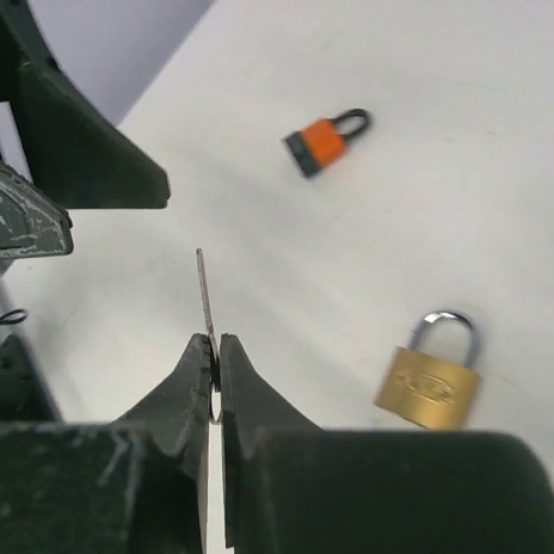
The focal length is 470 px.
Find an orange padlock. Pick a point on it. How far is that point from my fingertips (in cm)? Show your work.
Where the fingertips would meet: at (216, 345), depth ≈ 14.9 cm
Orange padlock: at (327, 140), depth ≈ 38.6 cm
Ahead = object depth - fingertip depth = 38.6 - 14.9 = 23.7 cm
Right of the fingertips ≈ 9.0 cm
Down from the fingertips ≈ -14.2 cm
Total distance = √(ahead² + right² + down²) = √(23.7² + 9.0² + (-14.2)²) = 29.1 cm
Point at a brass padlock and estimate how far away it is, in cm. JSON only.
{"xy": [429, 380], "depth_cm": 26.3}
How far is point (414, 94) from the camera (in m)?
0.377
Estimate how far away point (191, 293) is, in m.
0.430
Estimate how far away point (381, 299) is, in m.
0.319
